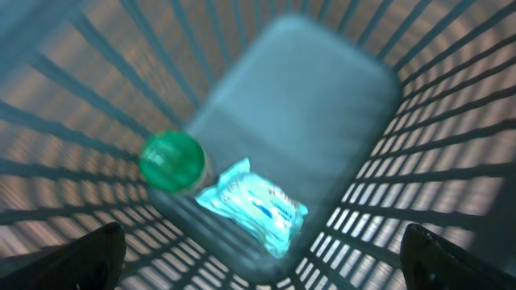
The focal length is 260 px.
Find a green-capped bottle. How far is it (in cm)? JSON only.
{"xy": [174, 162], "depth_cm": 27.4}
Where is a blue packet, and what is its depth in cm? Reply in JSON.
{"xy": [244, 198], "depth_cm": 30.7}
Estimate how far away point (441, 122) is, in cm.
24.3
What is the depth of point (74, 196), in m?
0.220
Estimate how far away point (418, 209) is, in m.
0.194
